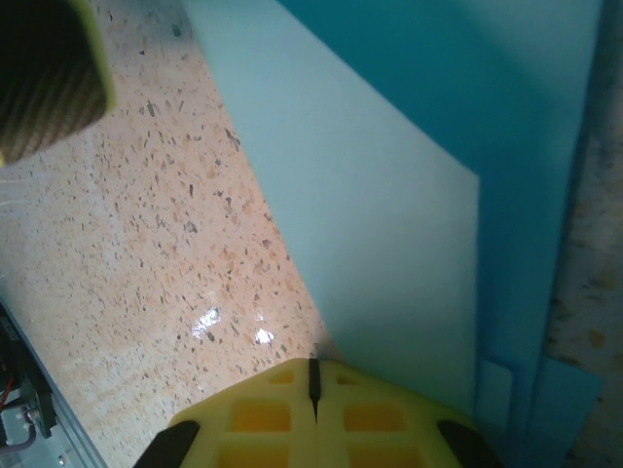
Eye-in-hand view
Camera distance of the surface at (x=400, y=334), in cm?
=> Depth: 7.2 cm.
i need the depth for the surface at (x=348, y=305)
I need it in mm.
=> That's 79 mm.
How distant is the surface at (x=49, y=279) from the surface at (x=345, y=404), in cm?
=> About 25.9 cm apart.
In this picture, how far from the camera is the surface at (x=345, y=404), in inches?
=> The depth is 2.7 in.
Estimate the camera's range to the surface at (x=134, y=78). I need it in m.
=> Close to 0.119 m.
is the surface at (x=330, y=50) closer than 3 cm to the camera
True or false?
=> false
